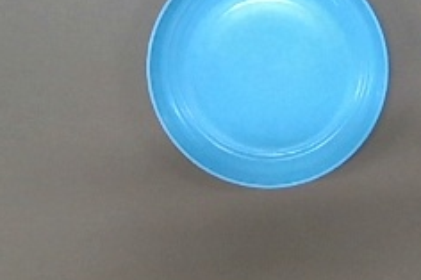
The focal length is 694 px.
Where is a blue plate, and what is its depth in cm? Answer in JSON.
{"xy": [268, 68], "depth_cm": 58.5}
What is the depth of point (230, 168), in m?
0.583
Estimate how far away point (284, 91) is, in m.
0.587
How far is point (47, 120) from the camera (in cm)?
59.9
